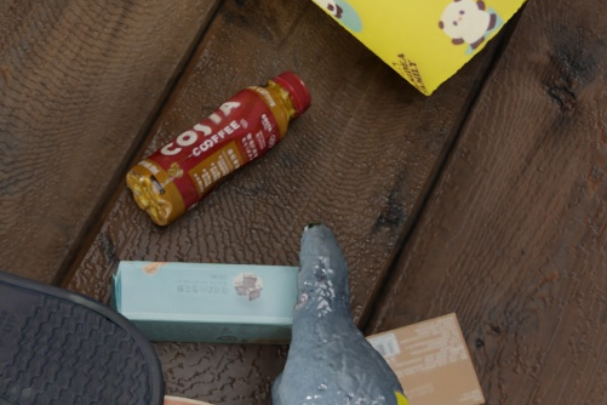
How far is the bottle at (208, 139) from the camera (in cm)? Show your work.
Edge pixels: (137, 205), (302, 83)
True size ≈ 17.8 cm
Apparent size = sqrt((302 - 137)^2 + (205 - 83)^2) = 205 px
Focal length ≈ 1110 px
Depth = focal length * true size / apparent size = 1110 * 17.8 / 205 = 96.4 cm
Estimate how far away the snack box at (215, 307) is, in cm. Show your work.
Edge pixels: (110, 301), (294, 307)
True size ≈ 15.2 cm
Apparent size = sqrt((294 - 110)^2 + (307 - 301)^2) = 184 px
Depth = focal length * true size / apparent size = 1110 * 15.2 / 184 = 91.7 cm
